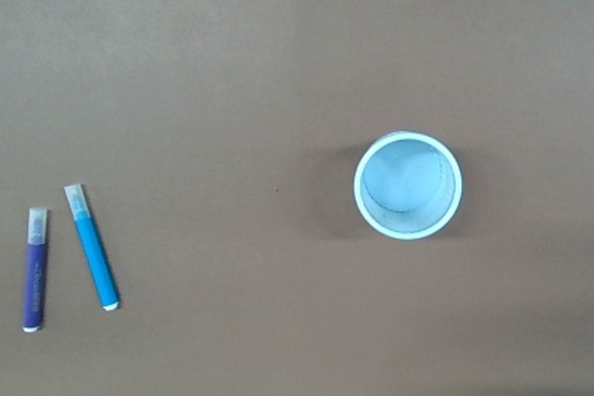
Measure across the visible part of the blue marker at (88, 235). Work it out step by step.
Real size ≈ 13.1 cm
Edge pixels: (72, 186), (112, 309)
Size in the image = √((112 - 72)² + (309 - 186)²) = 129 px
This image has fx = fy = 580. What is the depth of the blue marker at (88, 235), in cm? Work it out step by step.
Depth = focal length · real size / size in the image = 580 · 13.1 / 129 = 58.9 cm
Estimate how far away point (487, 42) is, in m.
0.55
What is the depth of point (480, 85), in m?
0.55
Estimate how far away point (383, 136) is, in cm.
56.5
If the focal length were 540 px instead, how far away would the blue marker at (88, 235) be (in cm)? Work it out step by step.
Depth = focal length · real size / size in the image = 540 · 13.1 / 129 = 54.8 cm
